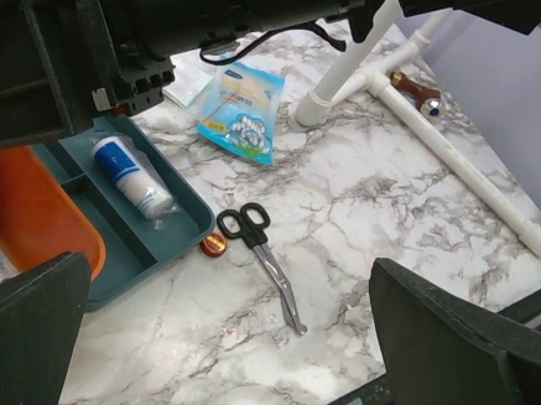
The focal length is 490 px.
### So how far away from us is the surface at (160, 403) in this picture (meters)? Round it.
0.36

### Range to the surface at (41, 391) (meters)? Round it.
0.11

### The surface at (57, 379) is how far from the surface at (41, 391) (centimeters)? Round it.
1

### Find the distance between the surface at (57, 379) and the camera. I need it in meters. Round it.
0.12

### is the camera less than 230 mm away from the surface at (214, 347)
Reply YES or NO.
NO

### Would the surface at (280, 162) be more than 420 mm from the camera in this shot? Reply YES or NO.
YES

